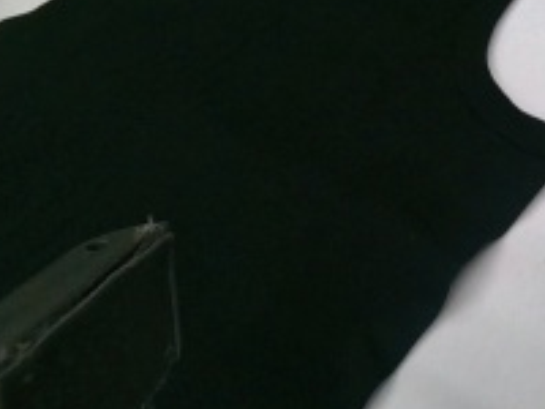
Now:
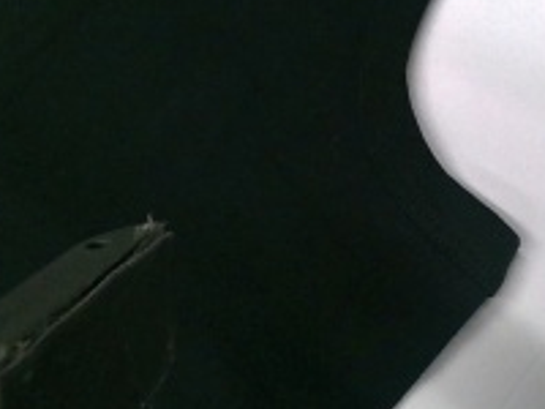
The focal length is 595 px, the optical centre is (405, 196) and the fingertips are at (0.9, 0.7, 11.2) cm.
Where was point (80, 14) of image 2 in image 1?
[249, 40]
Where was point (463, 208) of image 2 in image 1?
[534, 126]
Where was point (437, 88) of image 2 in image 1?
[509, 68]
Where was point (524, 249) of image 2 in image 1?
out of view
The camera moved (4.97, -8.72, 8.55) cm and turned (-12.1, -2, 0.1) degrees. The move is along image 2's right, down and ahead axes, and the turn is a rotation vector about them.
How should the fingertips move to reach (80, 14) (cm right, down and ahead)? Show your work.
Match in image 1: (249, 40)
Lens distortion: small
Without the rotation = (249, 40) rotated by (12.1, 2, -0.1) degrees = (259, -102)
Shift in x = 259 - 80 = 179 px
Pixels from centre = 259 - 405 = -146 px
Depth = (focal length * move right - pixels from centre * move ahead) / shift = (595 * 4.97 - (-146) * 8.55) / 179 = (2957.15 - (-1248.3)) / 179 = 4205.45 / 179 = 23.5 cm
Right of the camera ≈ -13.0 cm
Down from the camera ≈ -7.2 cm
From the fingertips = (right, down, depth) - fingertips = (-13.0, -7.2, 23.5) - (0.9, 0.7, 11.2) = (-13.9, -7.9, 12.3) cm
Is that point where the fingertips would close? no
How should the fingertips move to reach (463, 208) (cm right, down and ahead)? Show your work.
Match in image 1: (534, 126)
Lens distortion: small
Without the rotation = (534, 126) rotated by (12.1, 2, -0.1) degrees = (563, -8)
Shift in y = -8 - 208 = -216 px
Pixels from centre = -8 - 196 = -204 px
Depth = (focal length * move down - pixels from centre * move ahead) / shift = (595 * (-8.72) - (-204) * 8.55) / (-216) = (-5188.4 - (-1744.2)) / (-216) = -3444.2 / (-216) = 15.9 cm
Right of the camera = (x - centre x) * depth / focal length = (463 - 405) * 15.9 / 595 = 1.5 cm
Down from the camera = (y - centre y) * depth / focal length = (208 - 196) * 15.9 / 595 = 0.3 cm
From the fingertips = (right, down, depth) - fingertips = (1.5, 0.3, 15.9) - (0.9, 0.7, 11.2) = (0.6, -0.4, 4.7) cm
Is that point where the fingertips would close? no
